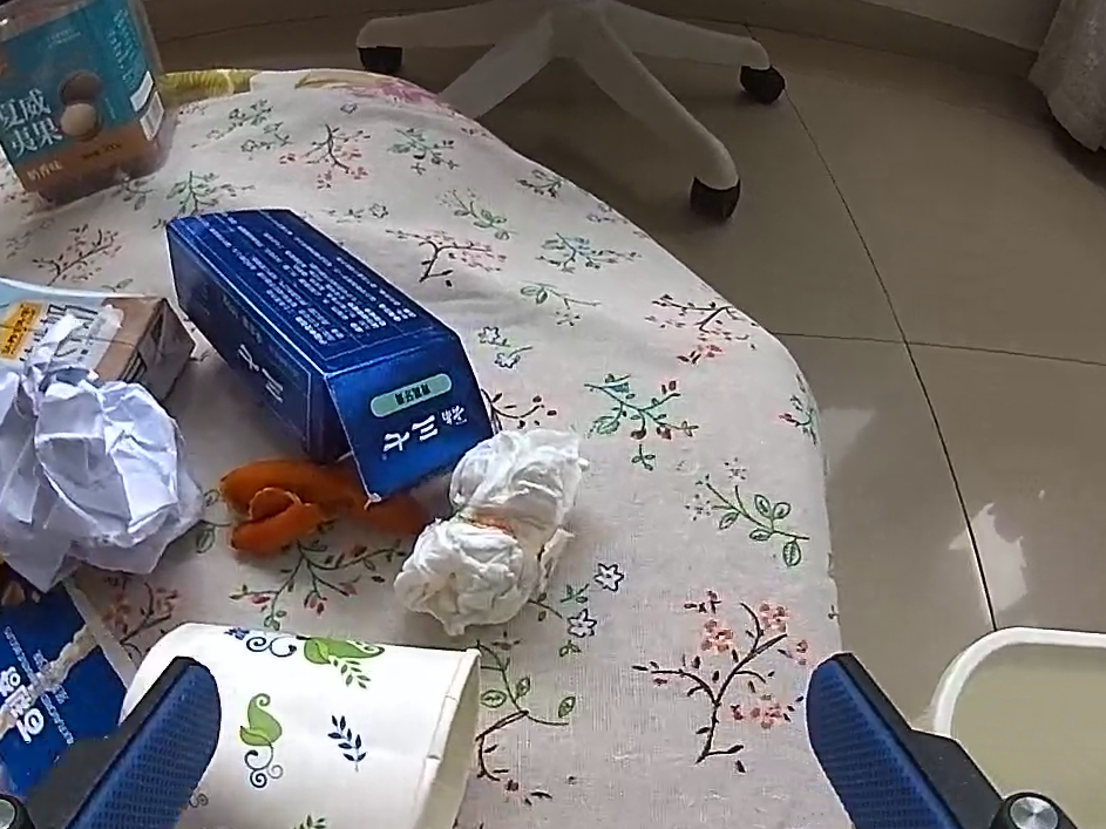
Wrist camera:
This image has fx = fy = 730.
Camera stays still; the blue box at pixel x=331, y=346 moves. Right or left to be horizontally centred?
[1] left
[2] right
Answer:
2
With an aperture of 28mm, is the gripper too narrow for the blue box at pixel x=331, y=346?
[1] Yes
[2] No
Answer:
1
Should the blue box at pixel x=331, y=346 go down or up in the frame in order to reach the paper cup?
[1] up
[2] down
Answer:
2
